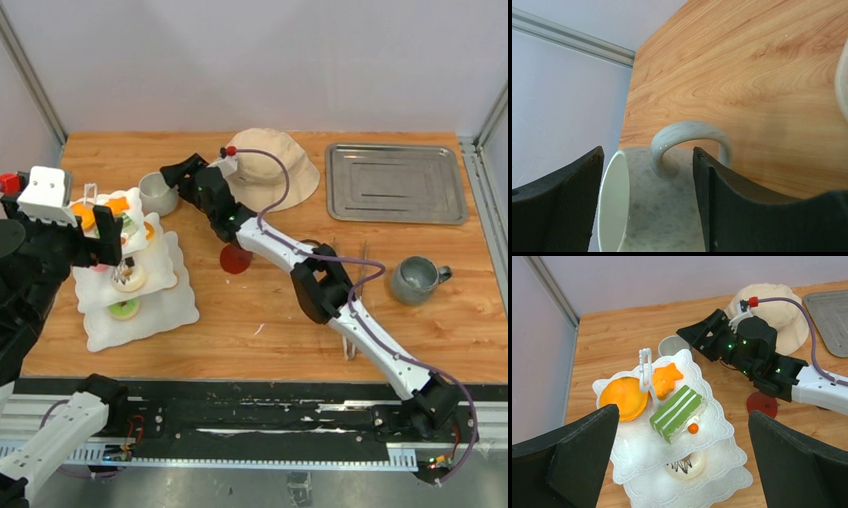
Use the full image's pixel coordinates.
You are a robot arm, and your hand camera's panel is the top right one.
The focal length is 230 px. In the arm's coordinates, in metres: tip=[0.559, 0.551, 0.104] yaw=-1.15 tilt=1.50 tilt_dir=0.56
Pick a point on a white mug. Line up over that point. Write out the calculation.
White mug: pixel (663, 209)
Going straight down, the gripper lands at: (651, 155)
Gap right in the picture ≈ 0.001 m
Gap up in the picture ≈ -0.034 m
Picture right, in the arm's axes = (cos(yaw), sin(yaw)) = (cos(-1.15), sin(-1.15)) = (0.408, -0.913)
Picture up, in the arm's axes = (-sin(yaw), cos(yaw)) = (0.913, 0.408)
Move = gap right · picture right + gap up · picture up = 0.001 · (0.408, -0.913) + (-0.034) · (0.913, 0.408) = (-0.031, -0.015) m
New position = tip + move = (0.559, 0.551) + (-0.031, -0.015) = (0.528, 0.536) m
Length of the move = √((-0.031)² + (-0.015)²) = 0.034 m
Lined up already (within 0.02 m)? 0.034 ≥ 0.02, so no
